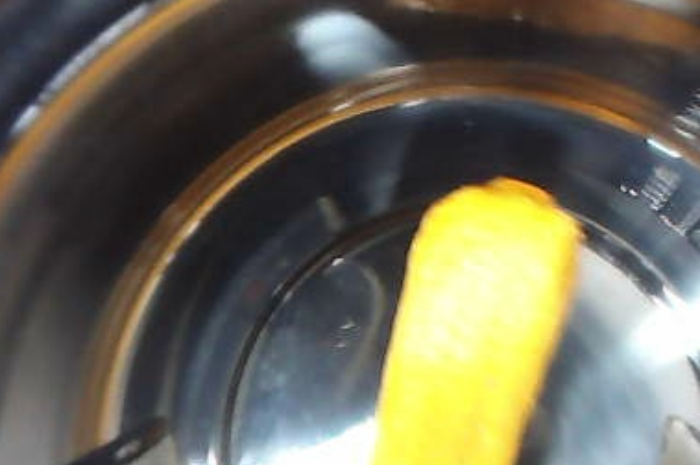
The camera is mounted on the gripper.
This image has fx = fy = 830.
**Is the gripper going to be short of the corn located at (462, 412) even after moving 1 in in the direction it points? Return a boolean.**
True

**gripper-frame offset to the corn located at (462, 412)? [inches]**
Move 0.4 in to the right, 0.9 in down and 1.9 in forward.

